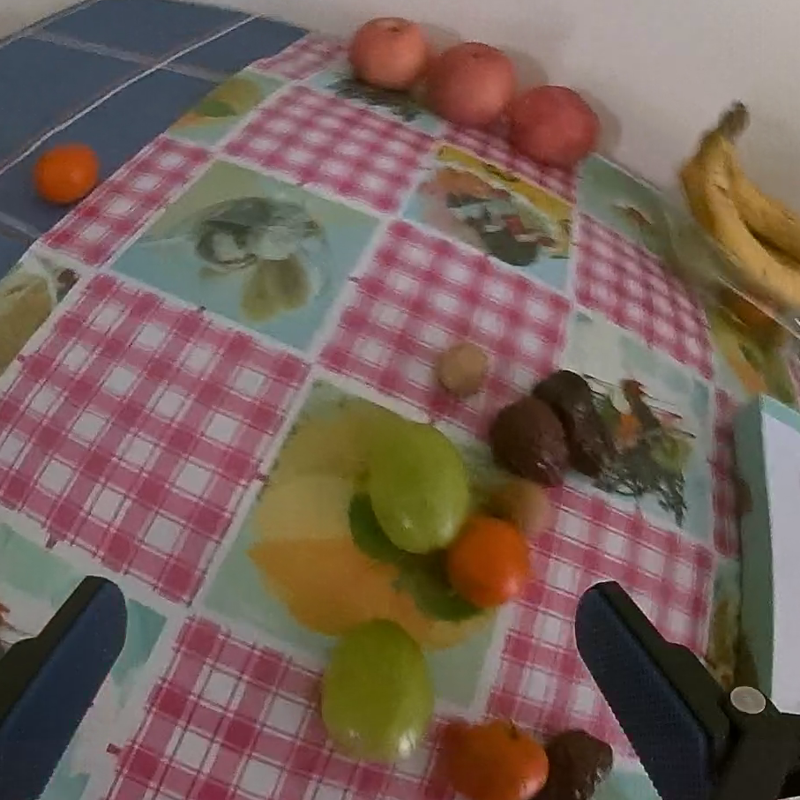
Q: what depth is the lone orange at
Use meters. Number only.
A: 0.257
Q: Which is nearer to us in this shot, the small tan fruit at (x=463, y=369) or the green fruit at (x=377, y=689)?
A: green fruit
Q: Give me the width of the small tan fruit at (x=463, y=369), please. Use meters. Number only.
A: 0.029
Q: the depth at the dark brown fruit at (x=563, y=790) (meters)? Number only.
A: 0.159
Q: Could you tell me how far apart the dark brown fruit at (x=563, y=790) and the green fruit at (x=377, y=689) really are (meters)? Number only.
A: 0.090
